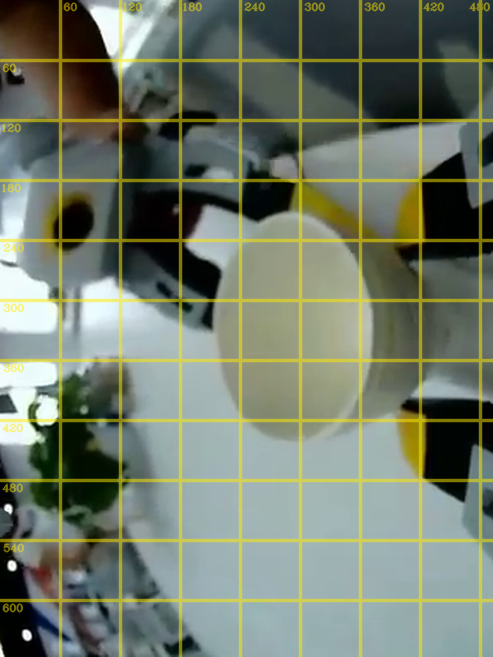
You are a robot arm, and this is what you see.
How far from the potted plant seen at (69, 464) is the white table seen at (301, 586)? About 527 millimeters.
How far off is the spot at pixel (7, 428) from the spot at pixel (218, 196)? About 5854 millimeters.
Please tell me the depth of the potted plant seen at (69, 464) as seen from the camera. About 540 millimeters.
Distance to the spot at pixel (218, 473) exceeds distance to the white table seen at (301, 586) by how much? About 134 millimeters.
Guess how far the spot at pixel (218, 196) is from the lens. About 151 millimeters.
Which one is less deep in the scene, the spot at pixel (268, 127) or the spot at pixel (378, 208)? The spot at pixel (378, 208).
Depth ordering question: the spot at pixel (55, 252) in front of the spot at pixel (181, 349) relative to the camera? Yes.
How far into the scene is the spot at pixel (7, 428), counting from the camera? About 3933 millimeters.
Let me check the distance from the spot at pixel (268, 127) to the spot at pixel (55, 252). About 247 millimeters.
